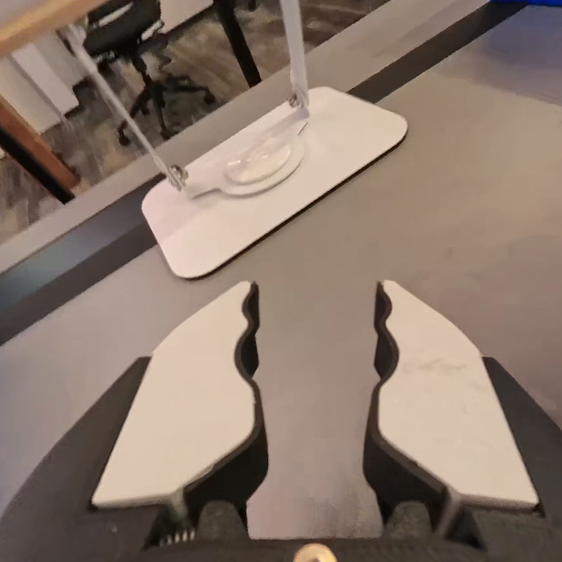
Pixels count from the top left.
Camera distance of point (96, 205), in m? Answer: Somewhere near 0.434 m.
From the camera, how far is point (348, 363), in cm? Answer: It's roughly 19.1 cm from the lens.
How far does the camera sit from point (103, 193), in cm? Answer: That's 44.7 cm.
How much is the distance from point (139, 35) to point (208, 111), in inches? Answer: They're about 19.3 in apart.
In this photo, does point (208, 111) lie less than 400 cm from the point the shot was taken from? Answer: yes
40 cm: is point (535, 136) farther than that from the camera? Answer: no
